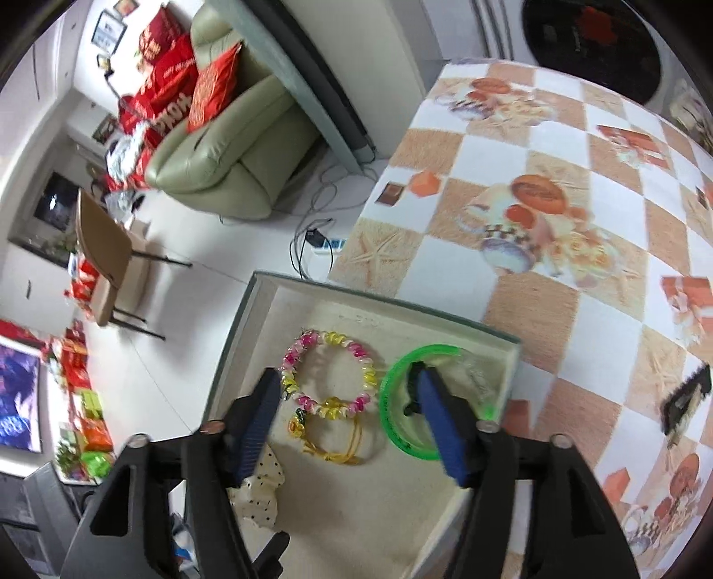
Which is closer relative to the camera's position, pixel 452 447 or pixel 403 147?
pixel 452 447

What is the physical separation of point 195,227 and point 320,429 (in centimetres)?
168.1

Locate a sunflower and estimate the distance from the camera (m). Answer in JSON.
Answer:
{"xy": [331, 435], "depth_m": 0.186}

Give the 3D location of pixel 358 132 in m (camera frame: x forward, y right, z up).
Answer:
(0.854, 0.031, 0.622)

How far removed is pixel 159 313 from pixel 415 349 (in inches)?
67.71

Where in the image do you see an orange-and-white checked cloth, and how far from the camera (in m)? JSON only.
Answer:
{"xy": [557, 231], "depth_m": 0.163}

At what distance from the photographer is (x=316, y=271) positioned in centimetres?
94.9

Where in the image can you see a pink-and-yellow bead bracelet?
(329, 373)

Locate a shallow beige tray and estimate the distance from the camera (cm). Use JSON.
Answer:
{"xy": [379, 512], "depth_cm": 15.5}

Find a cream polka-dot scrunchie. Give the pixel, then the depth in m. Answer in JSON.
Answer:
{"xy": [260, 495], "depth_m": 0.164}

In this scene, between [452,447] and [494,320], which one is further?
[494,320]

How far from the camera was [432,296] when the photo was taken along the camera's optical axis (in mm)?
194

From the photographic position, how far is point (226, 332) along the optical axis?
107.6cm

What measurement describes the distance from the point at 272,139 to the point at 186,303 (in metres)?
0.967

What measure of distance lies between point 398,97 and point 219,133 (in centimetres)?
54.3

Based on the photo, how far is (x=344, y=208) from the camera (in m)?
0.989

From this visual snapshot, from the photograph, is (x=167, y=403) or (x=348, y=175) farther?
(x=167, y=403)

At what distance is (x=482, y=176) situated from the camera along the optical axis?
201mm

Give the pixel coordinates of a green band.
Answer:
[401, 401]

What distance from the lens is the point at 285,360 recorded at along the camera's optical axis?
8.06 inches

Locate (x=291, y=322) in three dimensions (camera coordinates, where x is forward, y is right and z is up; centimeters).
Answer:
(23.4, -5.0, -1.6)

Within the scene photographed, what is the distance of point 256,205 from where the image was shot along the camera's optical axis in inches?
34.61

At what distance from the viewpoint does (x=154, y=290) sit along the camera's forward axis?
1507 mm
